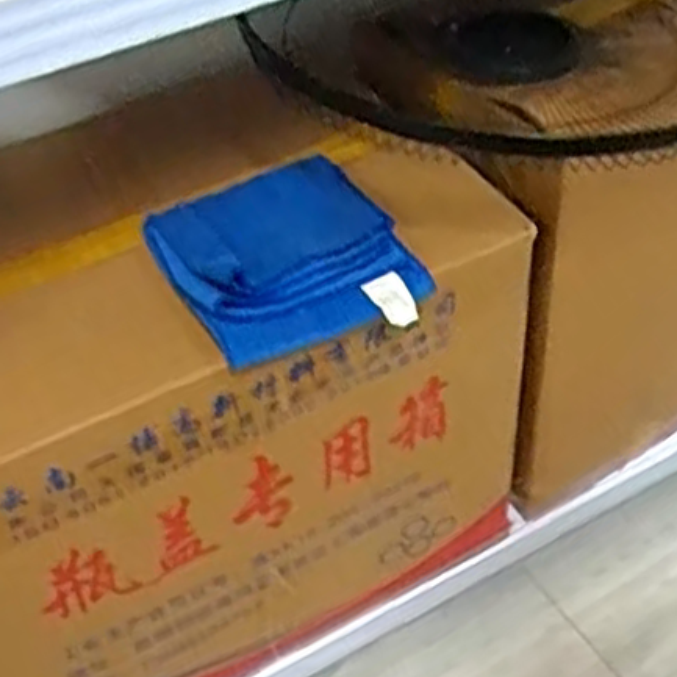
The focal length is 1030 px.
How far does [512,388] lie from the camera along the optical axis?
99.8 cm

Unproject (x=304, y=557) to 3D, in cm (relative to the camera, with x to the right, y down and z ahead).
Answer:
(-3.3, 20.6, 98.7)

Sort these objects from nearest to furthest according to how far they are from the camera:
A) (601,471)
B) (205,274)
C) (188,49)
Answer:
(205,274) → (188,49) → (601,471)

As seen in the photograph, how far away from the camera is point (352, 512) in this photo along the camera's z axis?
39.32 inches

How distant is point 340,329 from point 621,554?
70.8 cm

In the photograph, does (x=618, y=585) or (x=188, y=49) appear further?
(x=618, y=585)

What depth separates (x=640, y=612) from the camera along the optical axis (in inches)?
51.14

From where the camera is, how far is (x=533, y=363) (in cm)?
100.2

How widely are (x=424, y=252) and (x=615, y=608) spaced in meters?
0.62

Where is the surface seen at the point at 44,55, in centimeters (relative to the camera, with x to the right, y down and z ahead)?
(-16.3, -15.6, 55.9)

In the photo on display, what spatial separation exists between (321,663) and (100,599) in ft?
1.19

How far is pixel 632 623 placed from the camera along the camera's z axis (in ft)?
4.23

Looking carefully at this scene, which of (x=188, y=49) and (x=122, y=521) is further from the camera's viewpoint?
(x=188, y=49)

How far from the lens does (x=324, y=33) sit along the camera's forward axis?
972 millimetres

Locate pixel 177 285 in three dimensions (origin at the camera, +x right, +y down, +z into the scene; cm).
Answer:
(-12.6, -4.2, 80.3)

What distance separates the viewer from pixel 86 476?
78.2 centimetres

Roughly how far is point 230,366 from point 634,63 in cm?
44.7

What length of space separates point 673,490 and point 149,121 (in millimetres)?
847

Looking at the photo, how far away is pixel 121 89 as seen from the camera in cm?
98.3

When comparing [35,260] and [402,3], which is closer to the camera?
[35,260]

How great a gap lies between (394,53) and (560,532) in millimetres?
617

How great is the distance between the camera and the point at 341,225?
0.84 m

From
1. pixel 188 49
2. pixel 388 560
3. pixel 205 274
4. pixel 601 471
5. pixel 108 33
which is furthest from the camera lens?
pixel 601 471
